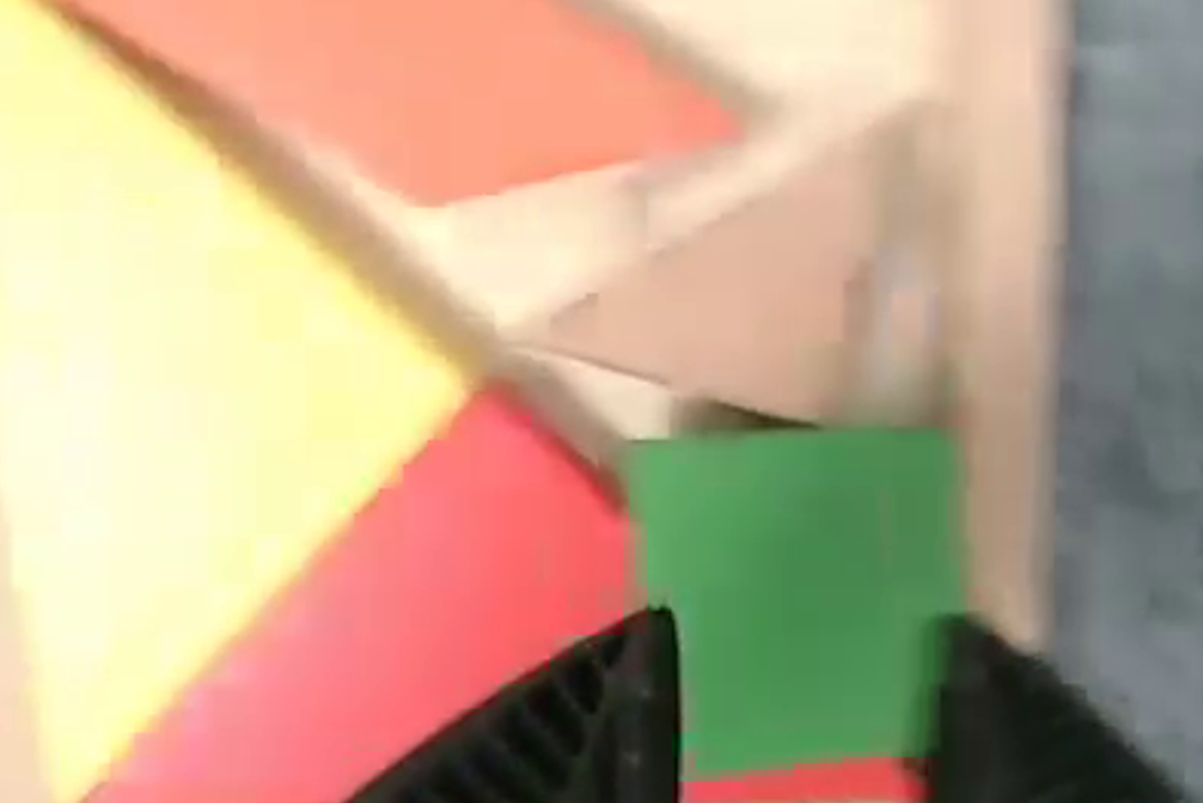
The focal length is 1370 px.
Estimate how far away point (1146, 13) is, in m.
0.150
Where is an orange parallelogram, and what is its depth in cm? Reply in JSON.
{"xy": [364, 32], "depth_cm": 14.2}
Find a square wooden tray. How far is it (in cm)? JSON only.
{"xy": [1006, 169], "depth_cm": 15.1}
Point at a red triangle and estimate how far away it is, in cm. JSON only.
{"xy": [364, 639], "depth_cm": 15.3}
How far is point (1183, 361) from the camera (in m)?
0.159
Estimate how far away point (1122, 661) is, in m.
0.167
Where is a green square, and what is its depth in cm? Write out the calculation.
Location: (789, 581)
Endpoints: (790, 431), (816, 763)
Size in pixels = √((816 - 790)² + (763 - 431)²) = 333 px
Actual size ≈ 3.5 cm
Distance = focal length · actual size / size in pixels = 1370 · 3.5 / 333 = 14.4 cm
